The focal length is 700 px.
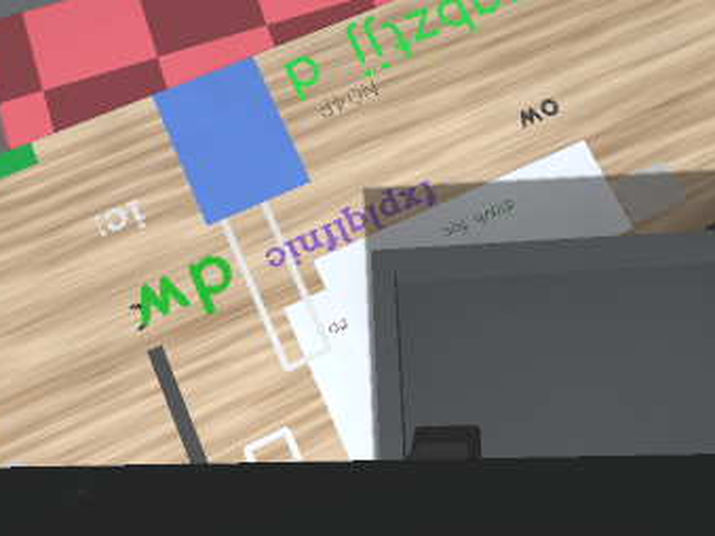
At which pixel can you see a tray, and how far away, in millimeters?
[690,340], 229 millimeters

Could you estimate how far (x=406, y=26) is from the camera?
0.273 meters

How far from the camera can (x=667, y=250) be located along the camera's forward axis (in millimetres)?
219

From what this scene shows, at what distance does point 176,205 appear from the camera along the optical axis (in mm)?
265

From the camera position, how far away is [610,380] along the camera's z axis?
22.9 cm

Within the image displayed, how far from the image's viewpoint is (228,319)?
0.252 meters

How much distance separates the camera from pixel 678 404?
224mm

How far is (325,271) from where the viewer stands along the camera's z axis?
253mm

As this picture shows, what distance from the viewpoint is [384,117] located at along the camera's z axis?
26.4 cm
